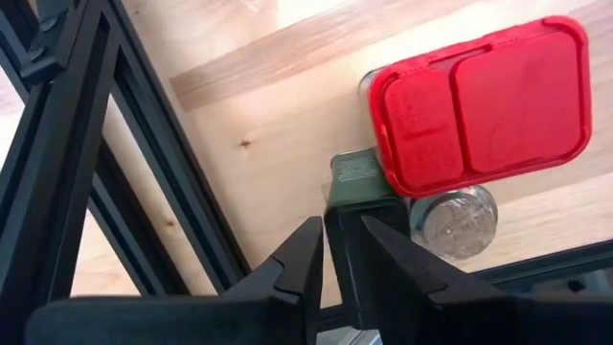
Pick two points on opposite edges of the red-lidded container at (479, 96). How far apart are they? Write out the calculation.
Real size ≈ 4.8 cm
Opposite edges: (470, 41), (502, 179)
Apparent size = √((502 − 470)² + (179 − 41)²) = 142 px
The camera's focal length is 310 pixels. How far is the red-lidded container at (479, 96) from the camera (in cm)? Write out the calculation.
Depth = focal length × real size / apparent size = 310 × 4.8 / 142 = 10.5 cm
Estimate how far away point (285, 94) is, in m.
0.186
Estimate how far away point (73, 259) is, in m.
0.106
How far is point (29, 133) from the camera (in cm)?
11.6
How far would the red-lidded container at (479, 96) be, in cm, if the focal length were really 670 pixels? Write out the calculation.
Depth = focal length × real size / apparent size = 670 × 4.8 / 142 = 22.6 cm
